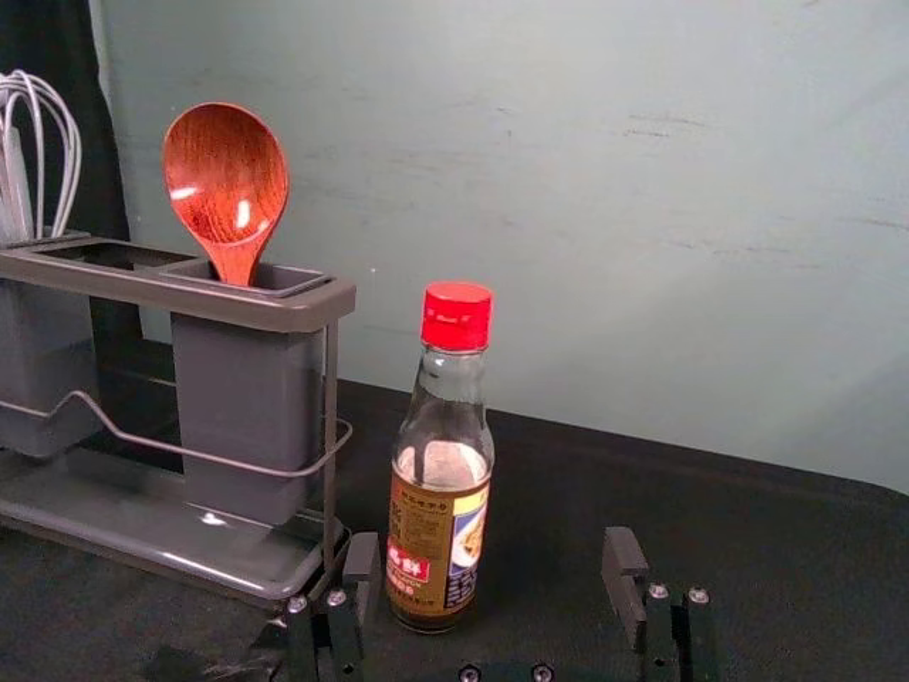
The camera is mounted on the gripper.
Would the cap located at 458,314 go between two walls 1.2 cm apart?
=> Nope.
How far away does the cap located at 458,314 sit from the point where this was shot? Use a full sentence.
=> The distance from the camera to the cap located at 458,314 is 0.227 m.
